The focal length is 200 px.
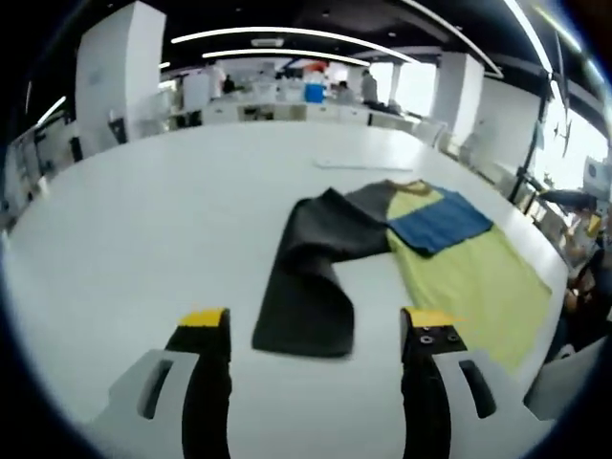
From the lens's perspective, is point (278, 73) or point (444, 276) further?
point (278, 73)

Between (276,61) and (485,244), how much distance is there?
274.94 inches

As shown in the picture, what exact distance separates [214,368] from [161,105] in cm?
249.9

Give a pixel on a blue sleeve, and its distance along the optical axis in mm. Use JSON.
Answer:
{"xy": [440, 221], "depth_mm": 317}

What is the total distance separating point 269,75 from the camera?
4944 mm

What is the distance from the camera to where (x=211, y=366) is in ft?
0.198

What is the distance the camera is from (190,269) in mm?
196

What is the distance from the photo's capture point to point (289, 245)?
0.704 ft

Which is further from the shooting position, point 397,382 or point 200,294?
point 200,294

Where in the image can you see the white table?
[134,210]

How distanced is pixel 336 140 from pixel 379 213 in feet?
1.486

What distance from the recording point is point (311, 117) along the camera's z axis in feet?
6.783

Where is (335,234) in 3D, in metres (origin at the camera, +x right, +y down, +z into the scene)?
(0.028, 0.013, 0.260)

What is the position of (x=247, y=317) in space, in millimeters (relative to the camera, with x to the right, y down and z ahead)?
(-61, 85, 164)

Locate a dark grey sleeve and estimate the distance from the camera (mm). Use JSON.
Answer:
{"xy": [311, 278], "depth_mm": 202}

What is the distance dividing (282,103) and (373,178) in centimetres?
196.9

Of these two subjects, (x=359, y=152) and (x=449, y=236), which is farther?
(x=359, y=152)

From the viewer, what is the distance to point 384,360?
0.141 metres

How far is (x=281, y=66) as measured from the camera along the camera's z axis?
4868 mm

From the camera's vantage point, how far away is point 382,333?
0.163 meters
